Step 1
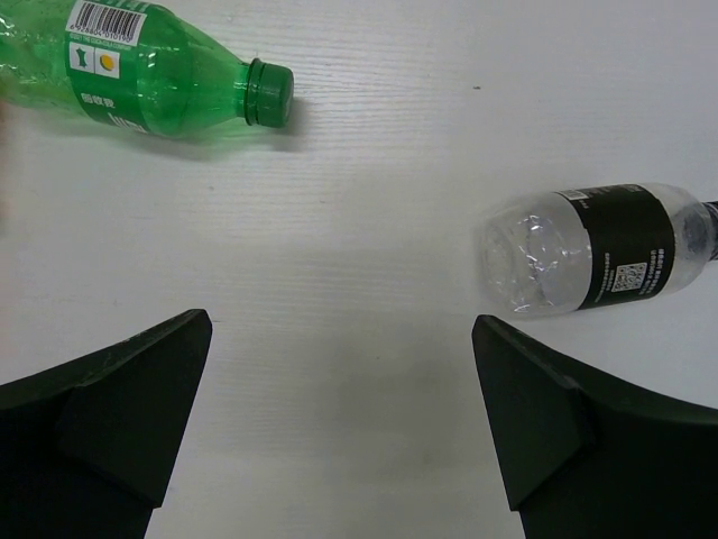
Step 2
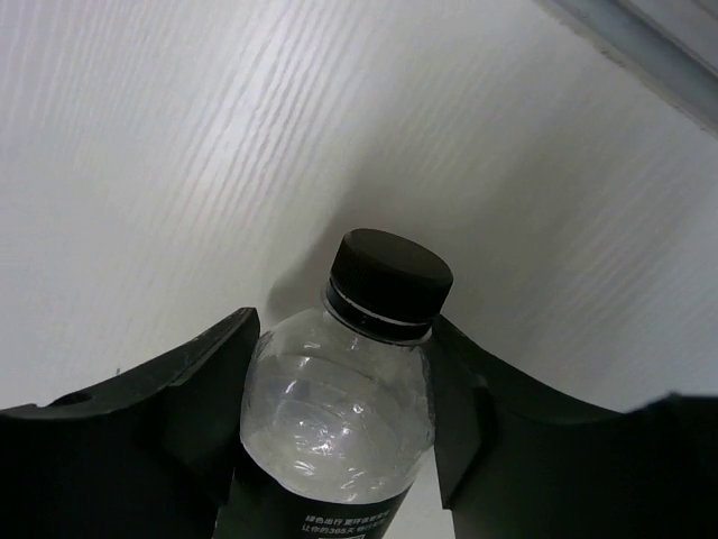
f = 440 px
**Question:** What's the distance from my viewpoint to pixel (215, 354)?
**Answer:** about 10.4 cm

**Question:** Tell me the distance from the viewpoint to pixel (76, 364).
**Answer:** about 18.7 cm

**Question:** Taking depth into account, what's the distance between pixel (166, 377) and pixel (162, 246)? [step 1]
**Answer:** about 16.7 cm

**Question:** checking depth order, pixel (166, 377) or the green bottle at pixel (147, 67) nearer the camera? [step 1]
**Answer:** pixel (166, 377)

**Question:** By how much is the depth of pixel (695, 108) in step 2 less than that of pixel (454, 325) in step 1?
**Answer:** 15.2 cm

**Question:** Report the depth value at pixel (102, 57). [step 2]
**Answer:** about 13.4 cm

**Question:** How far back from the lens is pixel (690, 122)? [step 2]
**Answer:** about 12.1 cm

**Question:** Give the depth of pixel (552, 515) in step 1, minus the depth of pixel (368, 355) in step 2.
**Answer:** -2.5 cm

